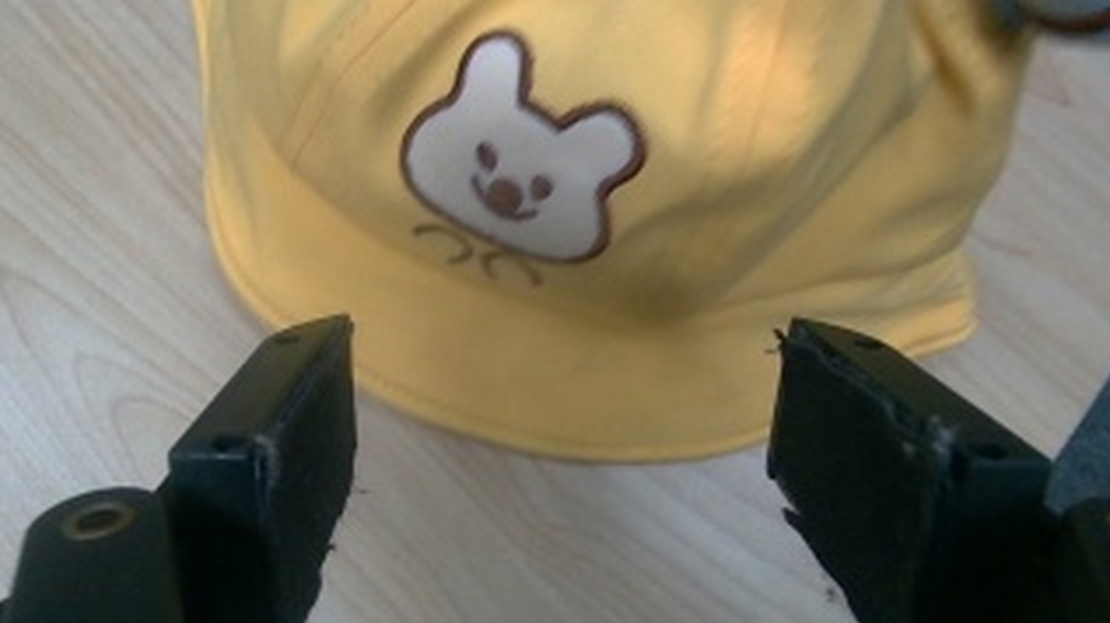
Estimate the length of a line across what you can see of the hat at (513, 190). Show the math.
True size ≈ 19.0 cm
Edges: (208, 190), (985, 190)
Size in the image = 985 − 208 = 777 px
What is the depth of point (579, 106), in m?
0.132
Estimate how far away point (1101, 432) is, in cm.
98.0
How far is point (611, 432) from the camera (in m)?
0.201
